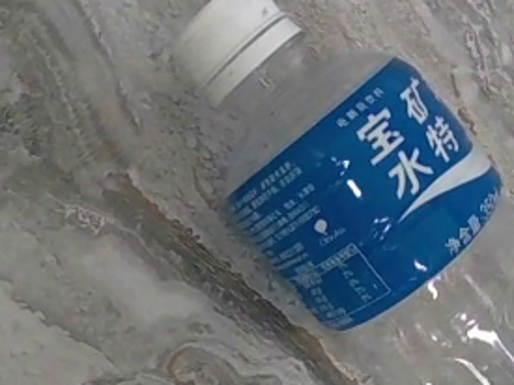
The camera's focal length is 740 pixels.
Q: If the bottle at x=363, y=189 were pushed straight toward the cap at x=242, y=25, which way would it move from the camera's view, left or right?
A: left
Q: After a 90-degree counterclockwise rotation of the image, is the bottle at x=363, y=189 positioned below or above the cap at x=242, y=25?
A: above
